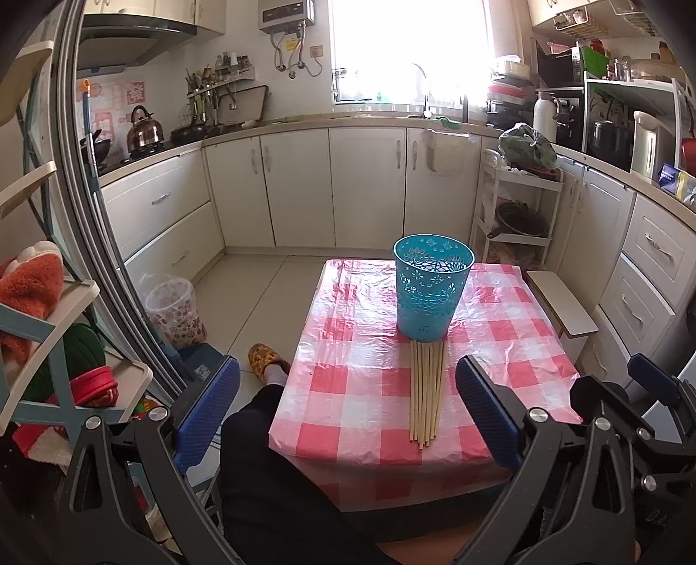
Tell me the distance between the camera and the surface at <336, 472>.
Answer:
11.8 inches
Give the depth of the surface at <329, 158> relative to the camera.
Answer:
48.5 inches
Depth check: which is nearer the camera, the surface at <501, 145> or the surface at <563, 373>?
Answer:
The surface at <563, 373>
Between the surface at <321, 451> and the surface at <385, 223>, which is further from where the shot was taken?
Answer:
The surface at <385, 223>
